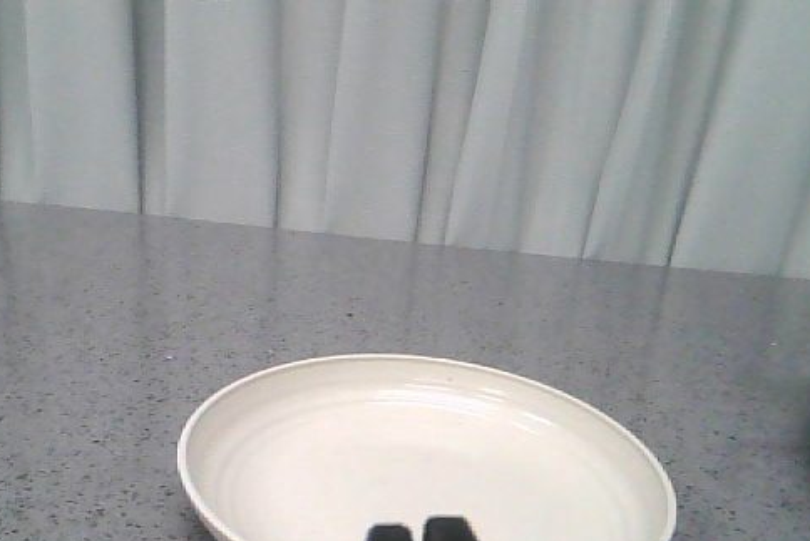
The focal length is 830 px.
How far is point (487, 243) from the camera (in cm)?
77.1
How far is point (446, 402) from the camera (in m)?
0.413
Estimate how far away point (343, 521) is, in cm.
32.1
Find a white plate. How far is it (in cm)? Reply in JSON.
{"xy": [283, 436], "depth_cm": 36.9}
